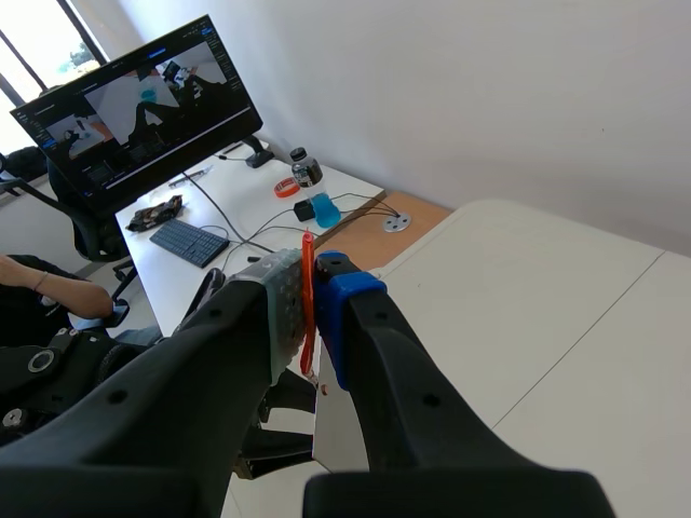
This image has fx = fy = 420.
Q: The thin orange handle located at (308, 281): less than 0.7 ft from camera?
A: yes
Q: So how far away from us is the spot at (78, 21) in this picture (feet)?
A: 9.0 ft
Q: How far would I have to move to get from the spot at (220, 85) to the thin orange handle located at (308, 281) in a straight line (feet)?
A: 4.6 ft
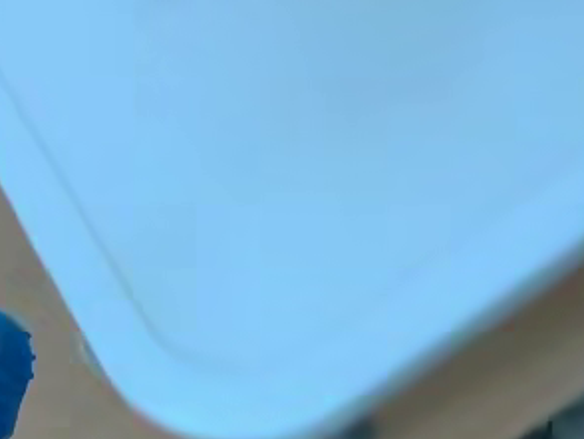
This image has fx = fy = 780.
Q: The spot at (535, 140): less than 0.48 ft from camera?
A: no
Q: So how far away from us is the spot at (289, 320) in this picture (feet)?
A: 0.8 ft
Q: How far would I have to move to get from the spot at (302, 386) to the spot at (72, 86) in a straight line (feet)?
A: 0.5 ft
